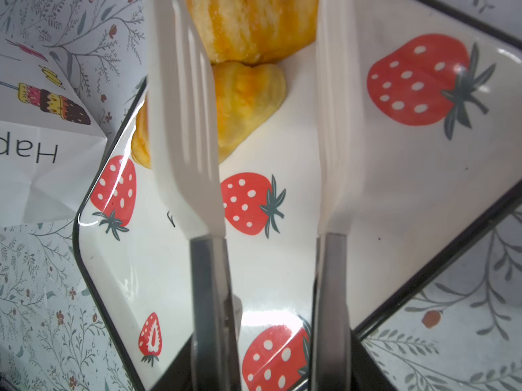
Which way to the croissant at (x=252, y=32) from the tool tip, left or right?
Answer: left
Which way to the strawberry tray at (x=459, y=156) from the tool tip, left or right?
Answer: right
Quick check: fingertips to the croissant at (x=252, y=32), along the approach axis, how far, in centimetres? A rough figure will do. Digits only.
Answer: 11
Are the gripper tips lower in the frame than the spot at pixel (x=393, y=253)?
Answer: Yes
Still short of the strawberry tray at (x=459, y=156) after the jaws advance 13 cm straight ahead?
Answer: No
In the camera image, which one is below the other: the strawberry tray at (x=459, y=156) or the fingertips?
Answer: The fingertips
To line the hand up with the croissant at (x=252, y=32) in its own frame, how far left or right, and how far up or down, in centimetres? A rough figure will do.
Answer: left: 1, up: 11
